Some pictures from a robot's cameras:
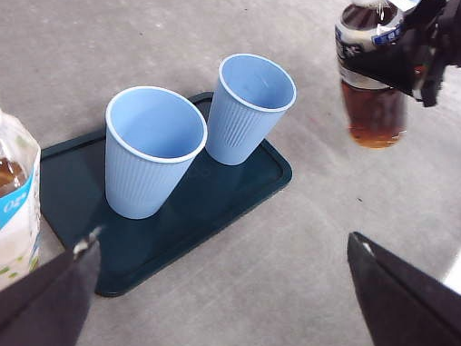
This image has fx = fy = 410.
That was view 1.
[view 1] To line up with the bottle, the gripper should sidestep right.
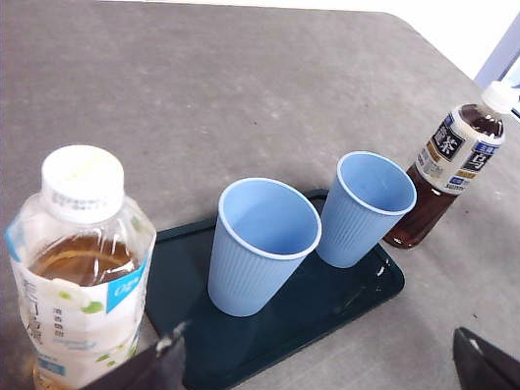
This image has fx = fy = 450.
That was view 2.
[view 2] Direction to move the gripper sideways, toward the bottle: left.
